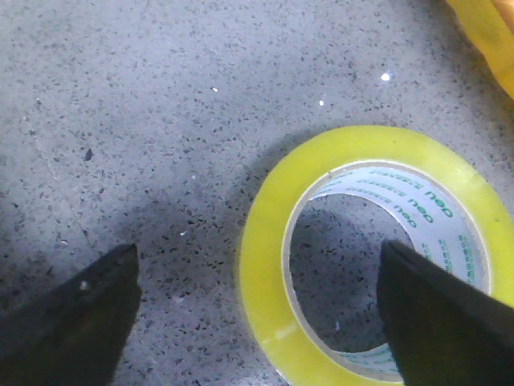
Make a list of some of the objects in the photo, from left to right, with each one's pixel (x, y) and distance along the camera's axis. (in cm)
- yellow plastic object: [275, 321]; 14.0 cm
- yellow tape roll: [449, 213]; 16.9 cm

